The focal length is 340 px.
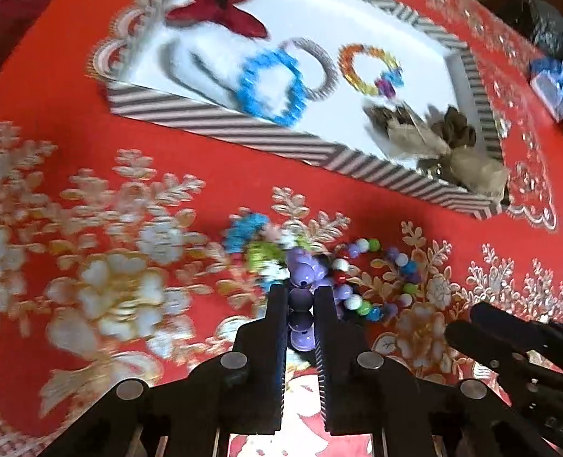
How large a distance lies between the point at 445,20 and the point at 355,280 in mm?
447

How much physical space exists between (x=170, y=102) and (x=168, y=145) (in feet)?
0.110

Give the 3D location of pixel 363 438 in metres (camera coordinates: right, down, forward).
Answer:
(0.052, 0.140, 0.187)

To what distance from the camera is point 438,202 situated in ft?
0.832

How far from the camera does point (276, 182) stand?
0.718 ft

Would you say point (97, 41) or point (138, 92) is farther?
point (97, 41)

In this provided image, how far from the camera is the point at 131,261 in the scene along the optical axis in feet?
0.573

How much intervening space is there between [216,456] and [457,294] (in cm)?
25.1

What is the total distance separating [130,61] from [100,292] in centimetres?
14.4

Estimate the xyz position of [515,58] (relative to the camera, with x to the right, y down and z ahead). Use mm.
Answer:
(461, -337, 485)

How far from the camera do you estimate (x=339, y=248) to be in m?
0.221

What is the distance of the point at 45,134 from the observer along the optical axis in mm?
173

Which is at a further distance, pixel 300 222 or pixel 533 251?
pixel 533 251

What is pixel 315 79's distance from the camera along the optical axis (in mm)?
254

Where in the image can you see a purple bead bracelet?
(302, 280)

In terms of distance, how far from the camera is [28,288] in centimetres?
14.8

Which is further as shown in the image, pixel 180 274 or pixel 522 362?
pixel 180 274

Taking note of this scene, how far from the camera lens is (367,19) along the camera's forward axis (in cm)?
31.0
